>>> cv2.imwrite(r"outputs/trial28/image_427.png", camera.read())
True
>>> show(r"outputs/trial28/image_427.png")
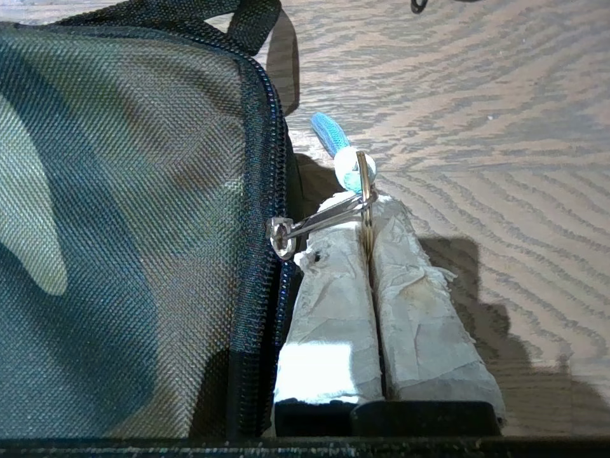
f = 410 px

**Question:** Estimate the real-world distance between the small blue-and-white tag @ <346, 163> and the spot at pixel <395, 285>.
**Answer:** 5.1 centimetres

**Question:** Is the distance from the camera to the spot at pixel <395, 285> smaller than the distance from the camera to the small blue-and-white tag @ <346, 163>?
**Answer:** yes

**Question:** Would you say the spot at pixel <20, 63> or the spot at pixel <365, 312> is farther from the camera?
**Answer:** the spot at pixel <20, 63>

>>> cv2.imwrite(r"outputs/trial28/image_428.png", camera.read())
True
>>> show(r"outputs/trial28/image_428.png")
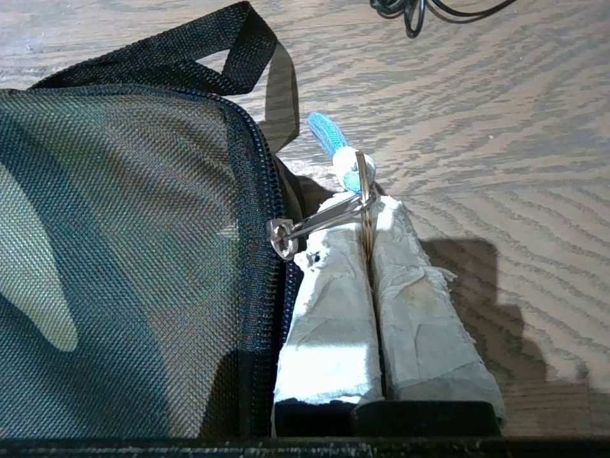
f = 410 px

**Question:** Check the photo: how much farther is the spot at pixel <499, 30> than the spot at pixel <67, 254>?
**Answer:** 16.5 centimetres

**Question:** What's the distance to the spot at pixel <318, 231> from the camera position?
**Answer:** 10.9 centimetres

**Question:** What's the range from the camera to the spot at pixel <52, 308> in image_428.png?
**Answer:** 13.3 centimetres

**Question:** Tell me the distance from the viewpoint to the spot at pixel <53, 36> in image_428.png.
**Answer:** 34.3 centimetres

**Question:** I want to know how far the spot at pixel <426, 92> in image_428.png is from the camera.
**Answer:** 29.9 centimetres

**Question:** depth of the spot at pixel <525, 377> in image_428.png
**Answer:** 27.2 centimetres

